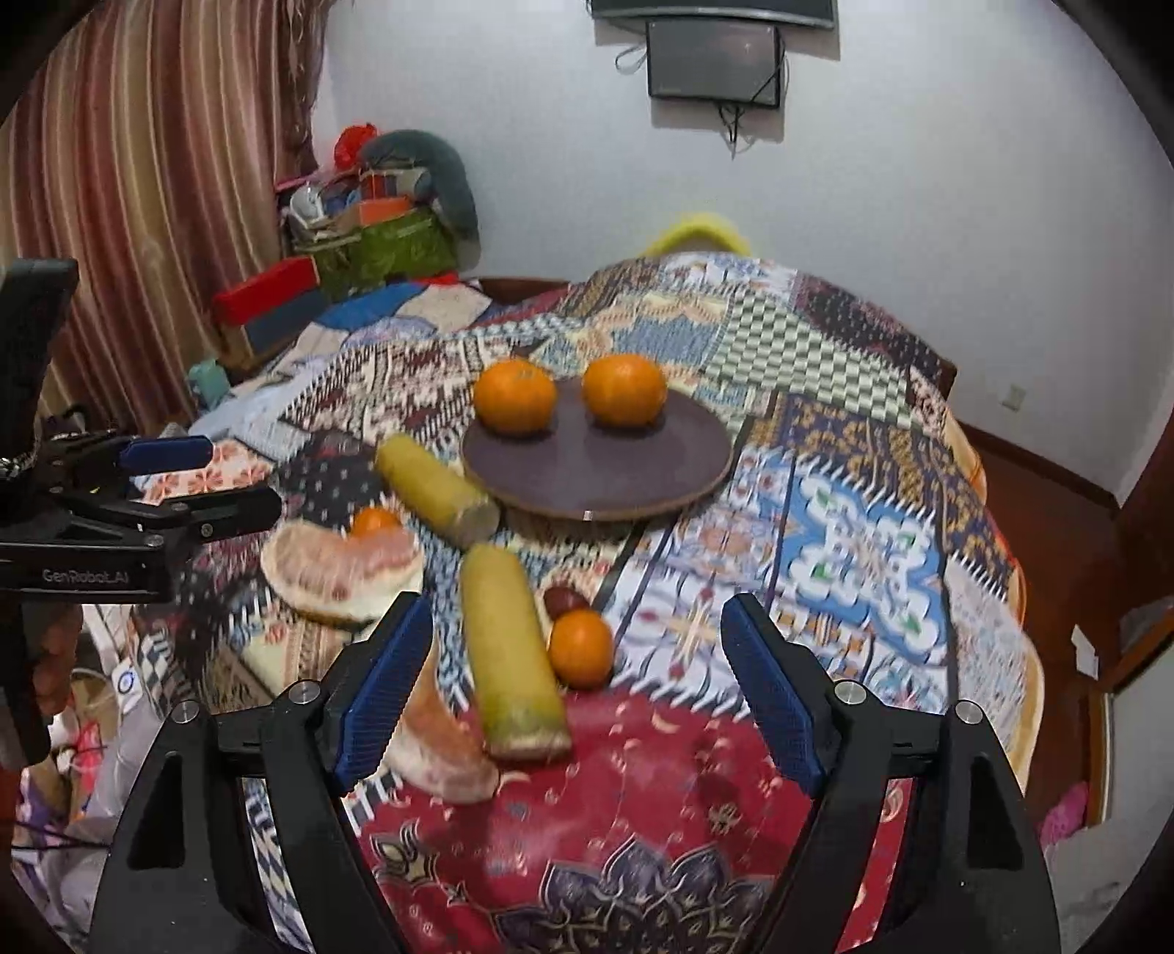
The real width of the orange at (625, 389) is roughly 64 mm.
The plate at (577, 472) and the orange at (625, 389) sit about 71 mm from each other.
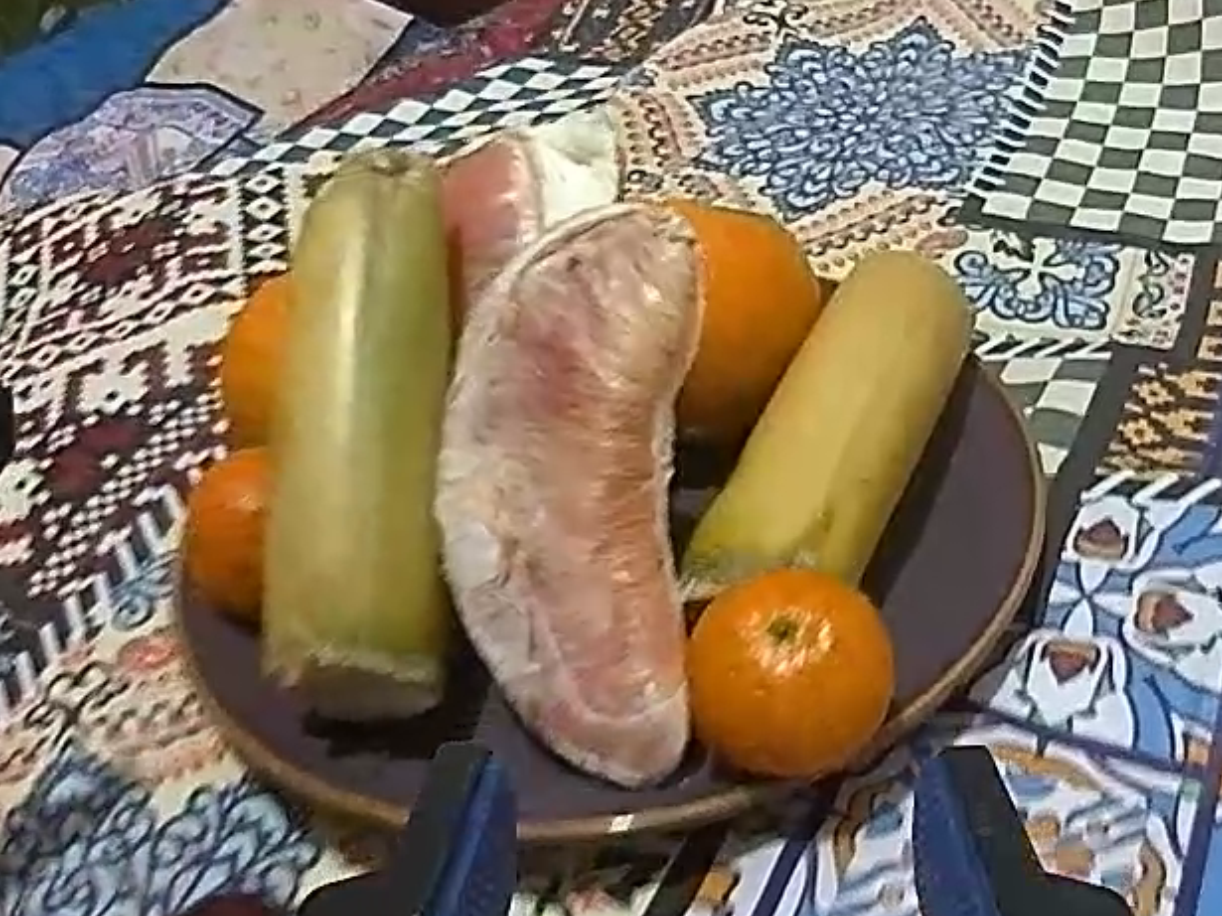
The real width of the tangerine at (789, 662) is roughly 33 mm.
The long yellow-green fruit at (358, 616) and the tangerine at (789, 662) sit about 77 mm from each other.
